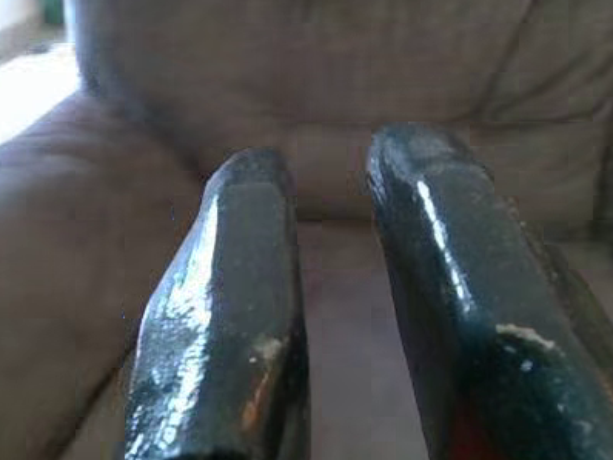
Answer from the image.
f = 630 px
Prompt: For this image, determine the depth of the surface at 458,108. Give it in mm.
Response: 705 millimetres

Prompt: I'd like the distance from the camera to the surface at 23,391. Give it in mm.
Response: 513 millimetres

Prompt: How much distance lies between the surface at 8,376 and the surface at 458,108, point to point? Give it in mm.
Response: 529 millimetres

